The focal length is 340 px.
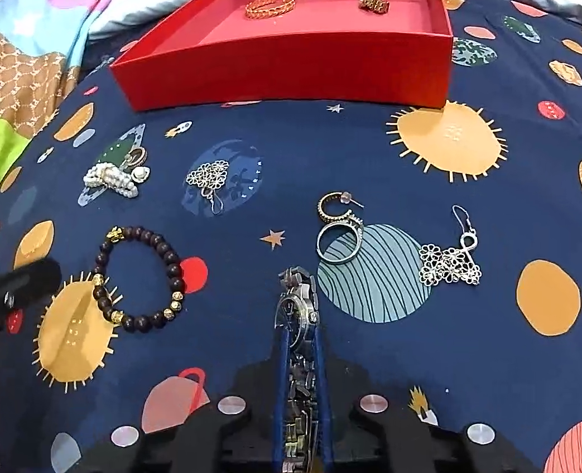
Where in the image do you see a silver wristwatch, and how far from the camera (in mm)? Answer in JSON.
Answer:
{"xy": [297, 311], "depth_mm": 128}

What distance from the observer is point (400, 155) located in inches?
6.82

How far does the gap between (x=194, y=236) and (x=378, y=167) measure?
0.101m

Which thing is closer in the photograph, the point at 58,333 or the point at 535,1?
the point at 58,333

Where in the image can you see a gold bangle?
[270, 5]

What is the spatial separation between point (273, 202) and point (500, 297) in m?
0.117

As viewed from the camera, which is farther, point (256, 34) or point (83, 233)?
point (256, 34)

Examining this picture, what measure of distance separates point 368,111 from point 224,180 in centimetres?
9.4

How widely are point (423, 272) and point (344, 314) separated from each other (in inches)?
1.52

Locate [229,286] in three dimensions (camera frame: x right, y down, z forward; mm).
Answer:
(-28, 22, 154)

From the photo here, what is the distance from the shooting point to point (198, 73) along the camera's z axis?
8.37 inches

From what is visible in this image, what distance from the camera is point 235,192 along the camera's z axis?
0.607 ft

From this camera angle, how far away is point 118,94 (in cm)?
30.0

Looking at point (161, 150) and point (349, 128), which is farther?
point (161, 150)

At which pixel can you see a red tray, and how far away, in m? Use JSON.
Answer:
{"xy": [290, 68], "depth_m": 0.194}

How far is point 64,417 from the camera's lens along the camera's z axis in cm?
13.0

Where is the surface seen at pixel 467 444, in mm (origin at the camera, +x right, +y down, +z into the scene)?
(39, 46, 59)

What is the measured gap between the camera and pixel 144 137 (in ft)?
0.772

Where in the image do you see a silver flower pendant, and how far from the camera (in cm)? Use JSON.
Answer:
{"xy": [209, 177], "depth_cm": 19.4}

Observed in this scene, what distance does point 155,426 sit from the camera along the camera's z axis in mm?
123

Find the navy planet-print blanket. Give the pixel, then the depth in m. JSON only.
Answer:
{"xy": [469, 191], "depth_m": 0.154}

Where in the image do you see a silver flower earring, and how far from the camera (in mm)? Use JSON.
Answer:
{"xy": [452, 264], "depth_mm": 135}

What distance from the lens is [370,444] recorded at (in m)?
0.068
